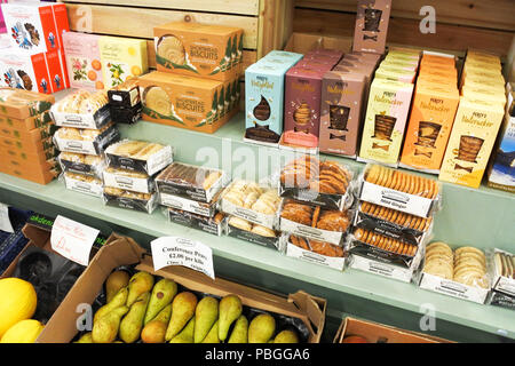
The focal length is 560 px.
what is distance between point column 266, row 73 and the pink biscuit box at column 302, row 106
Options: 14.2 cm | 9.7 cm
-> 9.7 cm
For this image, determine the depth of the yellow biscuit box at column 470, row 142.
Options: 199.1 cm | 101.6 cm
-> 101.6 cm
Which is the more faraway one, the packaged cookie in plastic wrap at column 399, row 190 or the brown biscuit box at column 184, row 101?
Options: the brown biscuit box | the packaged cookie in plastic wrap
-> the brown biscuit box
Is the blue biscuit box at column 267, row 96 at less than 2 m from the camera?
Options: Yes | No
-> Yes
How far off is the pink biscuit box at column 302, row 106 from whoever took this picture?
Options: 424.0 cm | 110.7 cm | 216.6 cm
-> 110.7 cm
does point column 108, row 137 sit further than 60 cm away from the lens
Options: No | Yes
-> Yes
